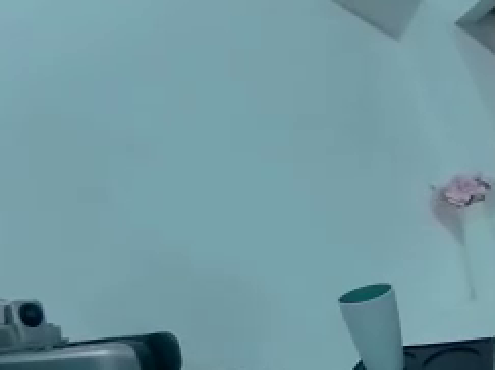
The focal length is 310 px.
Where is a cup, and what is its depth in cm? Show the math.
Pixel: (371, 330)
Edge pixels: (352, 340), (401, 324)
Span in the image = √((401 − 352)² + (340 − 324)²) = 52 px
Real span ≈ 6.7 cm
Depth = focal length × real span / span in the image = 310 × 6.7 / 52 = 39.9 cm
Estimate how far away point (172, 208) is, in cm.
54.3
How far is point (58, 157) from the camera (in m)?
0.510
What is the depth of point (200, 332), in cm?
52.1
